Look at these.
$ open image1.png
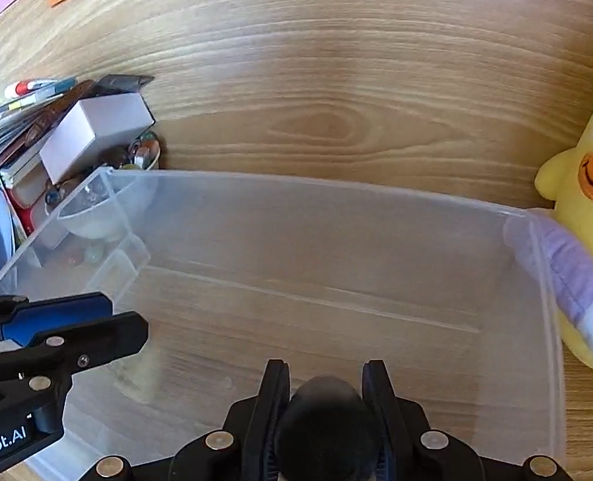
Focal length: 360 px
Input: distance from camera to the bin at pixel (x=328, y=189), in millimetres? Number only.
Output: 167
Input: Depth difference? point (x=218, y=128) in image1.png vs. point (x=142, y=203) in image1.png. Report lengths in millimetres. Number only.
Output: 56
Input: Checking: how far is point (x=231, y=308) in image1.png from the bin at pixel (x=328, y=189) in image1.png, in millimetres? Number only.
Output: 95
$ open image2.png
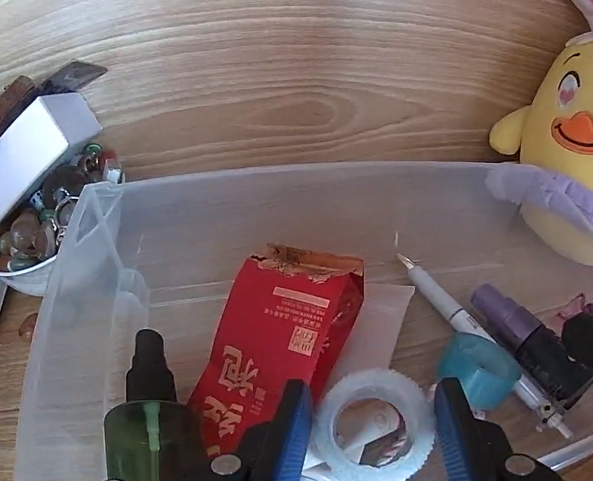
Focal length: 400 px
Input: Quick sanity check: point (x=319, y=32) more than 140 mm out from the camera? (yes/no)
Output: yes
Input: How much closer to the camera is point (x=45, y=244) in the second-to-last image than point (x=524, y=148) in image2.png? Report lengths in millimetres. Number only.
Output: 80
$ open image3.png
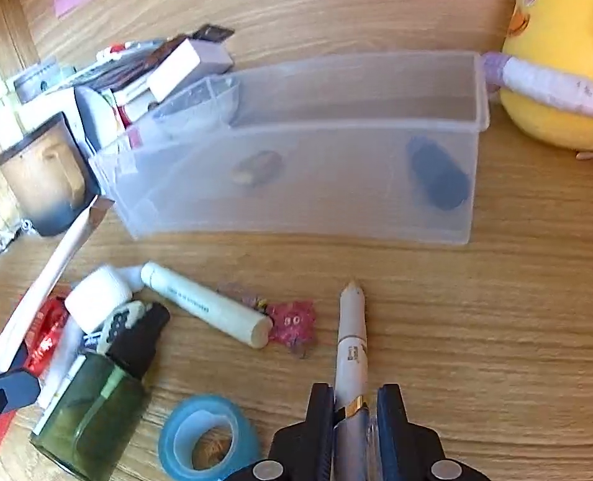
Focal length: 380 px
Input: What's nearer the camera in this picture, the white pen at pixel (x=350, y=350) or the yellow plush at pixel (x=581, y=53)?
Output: white pen
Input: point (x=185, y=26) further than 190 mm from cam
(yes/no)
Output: yes
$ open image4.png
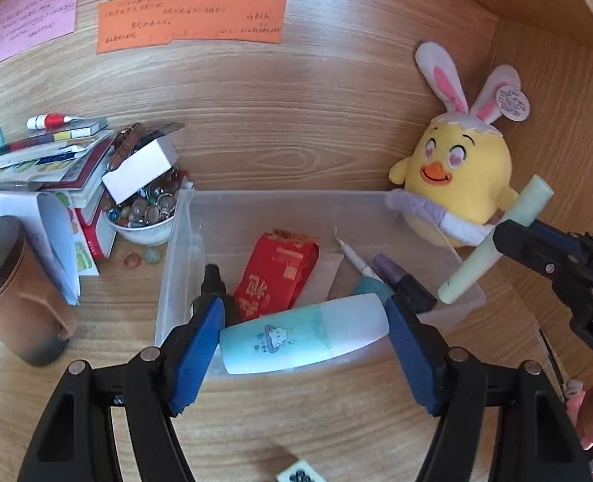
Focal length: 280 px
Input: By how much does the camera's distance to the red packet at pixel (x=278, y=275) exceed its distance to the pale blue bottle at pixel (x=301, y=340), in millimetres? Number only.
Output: 138
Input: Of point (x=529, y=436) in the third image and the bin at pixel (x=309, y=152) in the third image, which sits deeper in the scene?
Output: bin at pixel (x=309, y=152) in the third image
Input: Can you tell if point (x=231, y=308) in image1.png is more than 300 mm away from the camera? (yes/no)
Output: no
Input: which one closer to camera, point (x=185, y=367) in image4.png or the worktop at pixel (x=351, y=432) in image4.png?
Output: point (x=185, y=367) in image4.png
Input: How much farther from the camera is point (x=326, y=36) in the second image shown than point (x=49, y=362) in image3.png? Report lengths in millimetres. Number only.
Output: 41
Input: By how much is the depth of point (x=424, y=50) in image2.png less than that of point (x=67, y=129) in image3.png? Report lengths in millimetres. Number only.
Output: 103
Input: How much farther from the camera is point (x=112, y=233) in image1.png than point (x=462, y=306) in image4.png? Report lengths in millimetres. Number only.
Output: 42
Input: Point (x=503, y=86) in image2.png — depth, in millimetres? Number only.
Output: 281
